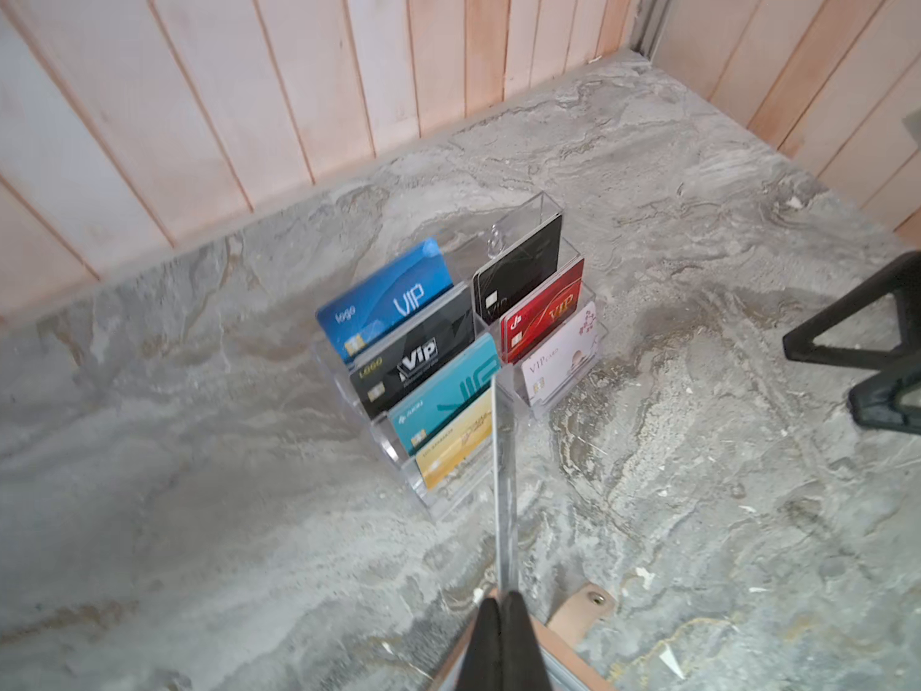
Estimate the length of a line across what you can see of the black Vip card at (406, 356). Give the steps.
Real size ≈ 8.9 cm
Edges: (359, 395), (471, 305)
Size in pixels = √((471 - 359)² + (395 - 305)²) = 144 px
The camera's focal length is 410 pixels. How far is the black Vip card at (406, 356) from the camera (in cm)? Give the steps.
Distance = focal length · real size / size in pixels = 410 · 8.9 / 144 = 25.3 cm
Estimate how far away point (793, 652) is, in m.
0.285
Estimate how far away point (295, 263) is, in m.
0.378
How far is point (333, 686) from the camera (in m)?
0.247
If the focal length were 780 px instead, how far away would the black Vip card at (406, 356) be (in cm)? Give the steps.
Distance = focal length · real size / size in pixels = 780 · 8.9 / 144 = 48.2 cm
